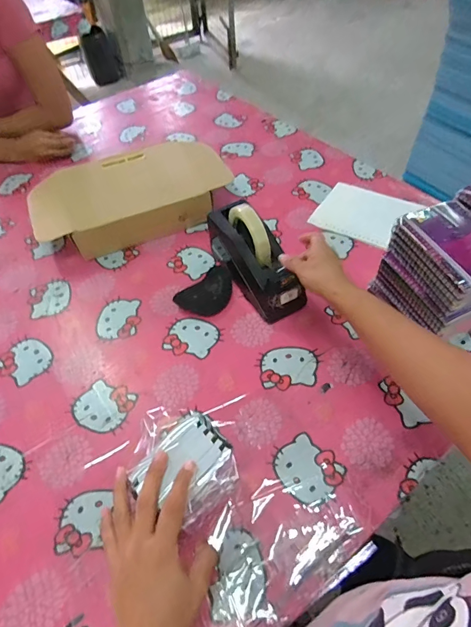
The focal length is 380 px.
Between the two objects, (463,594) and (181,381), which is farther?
(181,381)

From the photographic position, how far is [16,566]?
438mm

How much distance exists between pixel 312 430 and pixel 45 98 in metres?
0.999

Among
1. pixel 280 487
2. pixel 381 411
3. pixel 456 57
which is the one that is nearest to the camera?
pixel 280 487

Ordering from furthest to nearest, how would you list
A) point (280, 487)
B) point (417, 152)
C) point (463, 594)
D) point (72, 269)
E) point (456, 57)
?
point (417, 152) > point (456, 57) > point (72, 269) > point (280, 487) > point (463, 594)

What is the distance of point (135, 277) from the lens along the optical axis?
0.694m

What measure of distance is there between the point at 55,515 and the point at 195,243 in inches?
19.36

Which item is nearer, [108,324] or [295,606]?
[295,606]

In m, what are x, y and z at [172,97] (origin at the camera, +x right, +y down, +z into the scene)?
(-0.181, -0.625, 1.107)

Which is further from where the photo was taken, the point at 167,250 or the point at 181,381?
the point at 167,250

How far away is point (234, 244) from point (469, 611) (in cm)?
50.4

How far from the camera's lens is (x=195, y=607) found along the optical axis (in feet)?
1.025

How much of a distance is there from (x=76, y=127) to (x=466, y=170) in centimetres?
129.1

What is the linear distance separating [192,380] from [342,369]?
0.220 m

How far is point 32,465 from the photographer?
1.652 feet

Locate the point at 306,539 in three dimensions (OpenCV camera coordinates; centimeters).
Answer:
(8.1, 25.8, 43.6)

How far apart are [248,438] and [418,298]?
11.49 inches

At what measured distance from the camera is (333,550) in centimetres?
42.9

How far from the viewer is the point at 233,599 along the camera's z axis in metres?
0.406

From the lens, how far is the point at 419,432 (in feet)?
1.627

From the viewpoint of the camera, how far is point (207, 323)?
2.044ft

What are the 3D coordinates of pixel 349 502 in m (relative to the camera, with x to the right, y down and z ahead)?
(0.135, 0.224, 0.454)

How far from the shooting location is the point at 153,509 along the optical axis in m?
0.340
